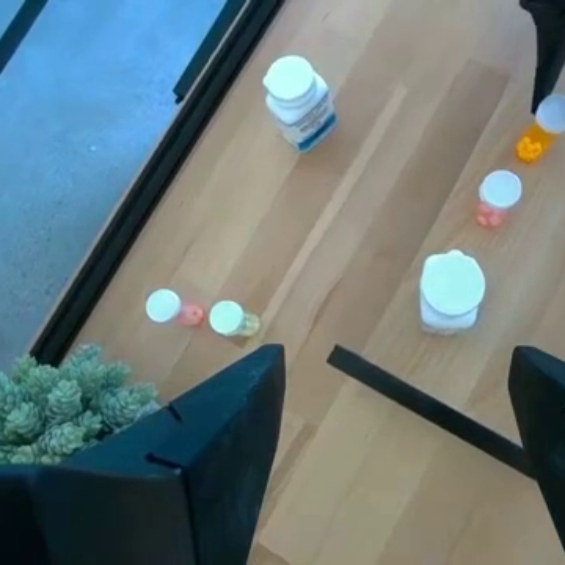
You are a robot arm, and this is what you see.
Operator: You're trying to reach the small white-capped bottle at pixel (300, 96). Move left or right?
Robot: Left.
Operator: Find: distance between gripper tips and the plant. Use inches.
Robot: Approx. 12.3 inches.
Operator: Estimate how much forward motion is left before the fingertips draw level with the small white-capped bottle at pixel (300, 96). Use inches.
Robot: Approx. 13.3 inches.
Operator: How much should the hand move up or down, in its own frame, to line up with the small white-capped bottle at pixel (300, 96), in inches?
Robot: 2.4 inches up.
